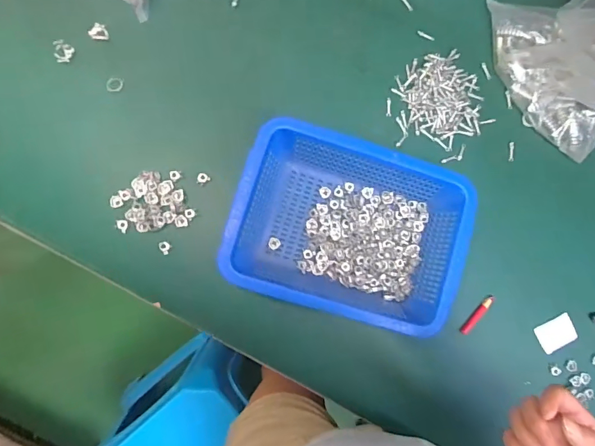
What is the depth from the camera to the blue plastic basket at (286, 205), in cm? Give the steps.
Opposite edges: (233, 197), (465, 266)
True size across the view ≈ 29.4 cm
Apparent size = √((465 − 233)² + (266 − 197)²) = 242 px
Focal length ≈ 440 px
Distance = focal length × true size / apparent size = 440 × 29.4 / 242 = 53.5 cm
